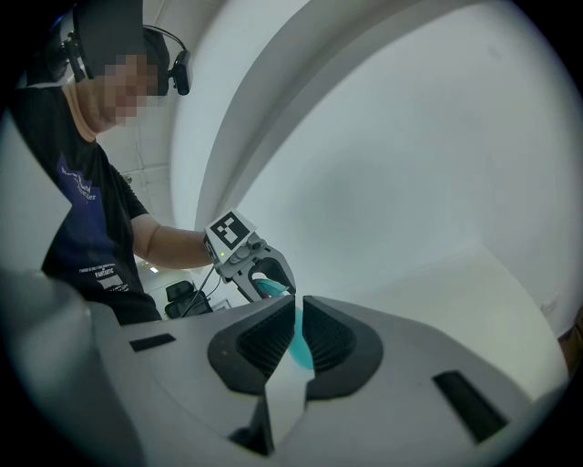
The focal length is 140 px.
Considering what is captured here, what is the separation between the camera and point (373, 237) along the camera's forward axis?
13.68 inches

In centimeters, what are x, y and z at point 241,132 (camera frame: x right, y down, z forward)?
(-21.6, -37.7, 45.6)

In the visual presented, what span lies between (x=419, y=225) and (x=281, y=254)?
33.3cm

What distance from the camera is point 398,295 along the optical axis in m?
0.332

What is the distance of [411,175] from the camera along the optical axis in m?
0.249

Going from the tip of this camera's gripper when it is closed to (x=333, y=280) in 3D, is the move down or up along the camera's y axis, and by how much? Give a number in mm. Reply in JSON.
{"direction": "down", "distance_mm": 134}

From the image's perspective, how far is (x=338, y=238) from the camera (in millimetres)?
413

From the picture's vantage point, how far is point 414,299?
306 mm

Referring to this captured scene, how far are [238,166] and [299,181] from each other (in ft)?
1.274

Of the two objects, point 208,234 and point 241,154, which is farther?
point 241,154

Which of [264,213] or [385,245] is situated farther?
[264,213]

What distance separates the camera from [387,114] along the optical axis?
0.232 meters

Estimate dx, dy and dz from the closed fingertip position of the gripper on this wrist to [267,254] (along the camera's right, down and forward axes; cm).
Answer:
(-5.2, -0.2, 16.4)

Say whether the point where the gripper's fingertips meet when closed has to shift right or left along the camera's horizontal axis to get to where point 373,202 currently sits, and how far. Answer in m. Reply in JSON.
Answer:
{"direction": "right", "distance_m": 0.202}

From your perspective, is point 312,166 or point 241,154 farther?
point 241,154

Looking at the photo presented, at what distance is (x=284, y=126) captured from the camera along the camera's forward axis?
0.409 meters

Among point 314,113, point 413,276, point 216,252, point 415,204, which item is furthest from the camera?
point 314,113

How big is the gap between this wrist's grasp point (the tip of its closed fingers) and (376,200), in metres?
0.320

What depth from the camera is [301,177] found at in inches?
16.99

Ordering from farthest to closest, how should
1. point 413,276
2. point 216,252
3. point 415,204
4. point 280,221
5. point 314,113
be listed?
1. point 280,221
2. point 314,113
3. point 413,276
4. point 415,204
5. point 216,252

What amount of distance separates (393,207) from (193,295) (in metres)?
1.933

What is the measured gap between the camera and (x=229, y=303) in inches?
62.53

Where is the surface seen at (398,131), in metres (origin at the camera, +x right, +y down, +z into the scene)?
(0.234, -0.222, 0.233)

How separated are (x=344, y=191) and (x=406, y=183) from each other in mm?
158

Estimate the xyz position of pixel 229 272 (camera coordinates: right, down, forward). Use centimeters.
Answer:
(-12.1, 7.8, 22.6)

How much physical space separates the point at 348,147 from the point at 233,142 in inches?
17.68

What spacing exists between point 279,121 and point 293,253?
50.3 centimetres
